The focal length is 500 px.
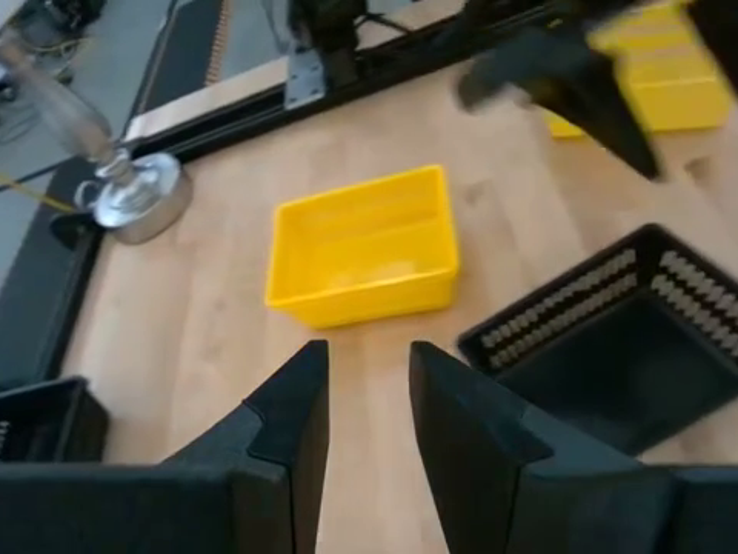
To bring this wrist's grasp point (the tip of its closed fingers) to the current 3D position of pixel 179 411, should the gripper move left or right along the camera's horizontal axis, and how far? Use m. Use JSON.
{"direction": "left", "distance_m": 0.173}

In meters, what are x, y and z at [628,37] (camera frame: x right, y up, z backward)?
(0.244, 0.227, -0.493)

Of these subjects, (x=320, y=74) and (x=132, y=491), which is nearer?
(x=132, y=491)

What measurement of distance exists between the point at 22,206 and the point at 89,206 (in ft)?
8.34

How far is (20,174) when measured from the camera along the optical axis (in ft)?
9.41

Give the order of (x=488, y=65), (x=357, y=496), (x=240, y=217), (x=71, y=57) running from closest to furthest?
(x=488, y=65)
(x=357, y=496)
(x=240, y=217)
(x=71, y=57)

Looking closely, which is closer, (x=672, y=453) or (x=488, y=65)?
(x=488, y=65)

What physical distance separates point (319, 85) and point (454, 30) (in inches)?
6.88

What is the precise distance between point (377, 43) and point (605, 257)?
466mm

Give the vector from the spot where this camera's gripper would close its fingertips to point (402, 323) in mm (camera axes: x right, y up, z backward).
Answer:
(26, -19, -309)

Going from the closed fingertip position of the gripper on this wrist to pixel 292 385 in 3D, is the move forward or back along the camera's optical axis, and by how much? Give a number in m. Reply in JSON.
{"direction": "back", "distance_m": 0.029}

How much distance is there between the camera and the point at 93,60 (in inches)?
140.29

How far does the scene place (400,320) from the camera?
42.1 cm

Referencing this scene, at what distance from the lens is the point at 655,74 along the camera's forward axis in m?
0.49

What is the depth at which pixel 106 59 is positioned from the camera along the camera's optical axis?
3.48 metres

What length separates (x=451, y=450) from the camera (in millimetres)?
84

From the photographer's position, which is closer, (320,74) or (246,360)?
(246,360)

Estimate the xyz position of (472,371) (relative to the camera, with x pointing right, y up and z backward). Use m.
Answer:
(0.018, -0.017, -0.089)

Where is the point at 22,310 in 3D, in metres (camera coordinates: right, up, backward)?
(-1.517, -0.145, -2.043)

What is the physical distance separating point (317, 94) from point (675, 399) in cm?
50.1

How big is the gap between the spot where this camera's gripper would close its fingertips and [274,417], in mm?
43

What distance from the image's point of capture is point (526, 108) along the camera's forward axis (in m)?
0.52

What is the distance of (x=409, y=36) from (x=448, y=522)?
0.66 m

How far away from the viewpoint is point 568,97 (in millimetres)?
240

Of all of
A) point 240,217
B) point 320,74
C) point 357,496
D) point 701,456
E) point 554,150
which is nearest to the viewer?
point 701,456

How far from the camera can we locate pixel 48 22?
13.212 ft

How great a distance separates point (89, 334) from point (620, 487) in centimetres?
59.8
